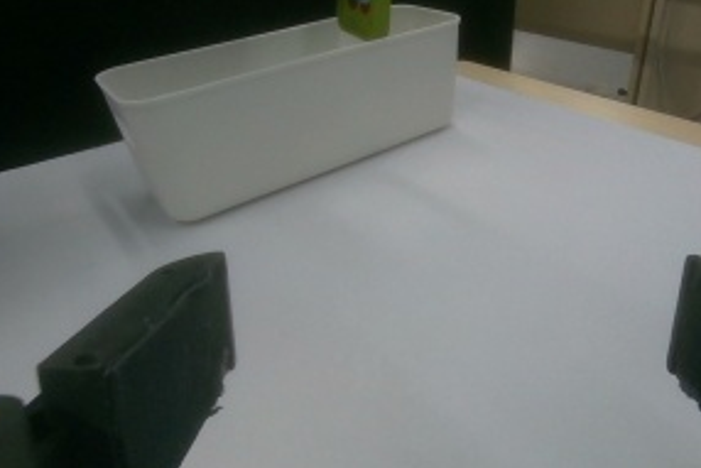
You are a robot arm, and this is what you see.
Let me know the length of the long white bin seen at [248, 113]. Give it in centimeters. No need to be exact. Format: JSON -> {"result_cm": 26}
